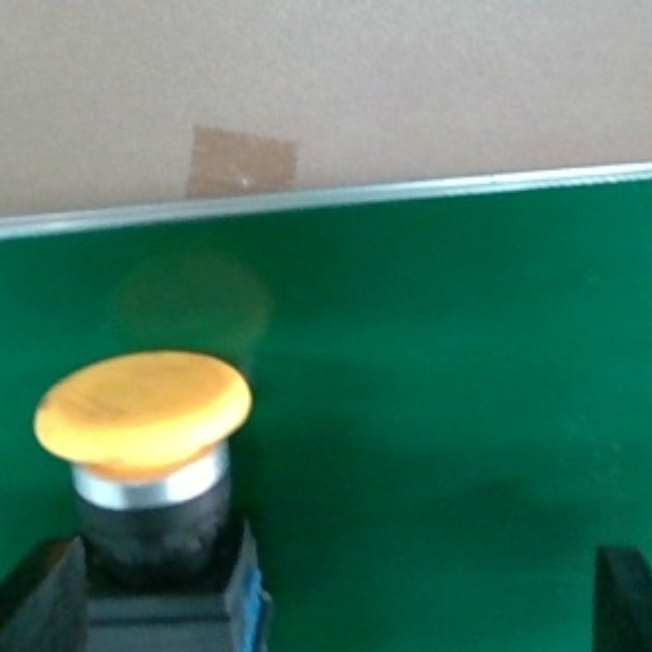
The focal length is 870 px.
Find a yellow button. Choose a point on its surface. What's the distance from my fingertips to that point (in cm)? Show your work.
Where the fingertips would meet: pixel (347, 568), depth ≈ 16.4 cm
Yellow button: pixel (133, 417), depth ≈ 15.7 cm
Ahead = object depth - fingertip depth = 15.7 - 16.4 = -0.7 cm
Right of the fingertips ≈ -3.8 cm
Down from the fingertips ≈ -3.0 cm
Straight-line distance = √(ahead² + right² + down²) = √((-0.7)² + (-3.8)² + (-3.0)²) = 4.9 cm
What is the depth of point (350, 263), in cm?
17.4
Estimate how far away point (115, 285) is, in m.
0.174
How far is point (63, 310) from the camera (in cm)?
17.5
